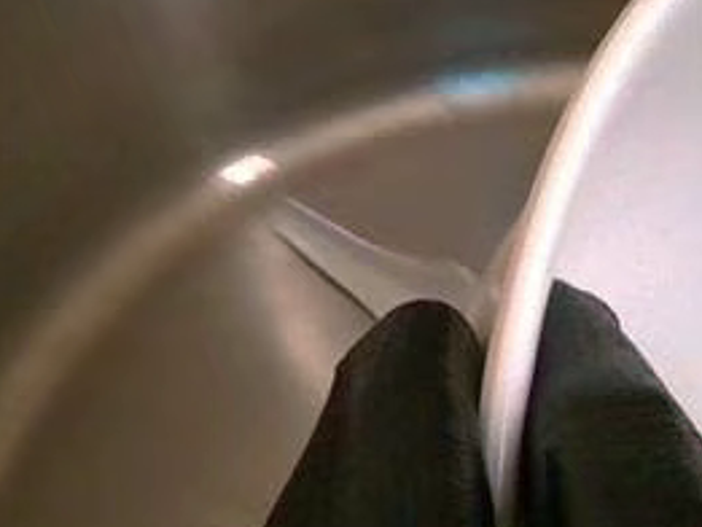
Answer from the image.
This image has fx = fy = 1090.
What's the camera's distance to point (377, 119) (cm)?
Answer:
I'd say 33.3 centimetres.
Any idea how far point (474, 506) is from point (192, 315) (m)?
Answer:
Roughly 0.265 metres in a straight line.
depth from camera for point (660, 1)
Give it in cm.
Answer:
Around 8.5 centimetres.
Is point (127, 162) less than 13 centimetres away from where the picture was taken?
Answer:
No
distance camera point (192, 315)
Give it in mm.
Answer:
Around 326 millimetres.
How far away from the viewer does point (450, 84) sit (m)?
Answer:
Its depth is about 0.328 metres.
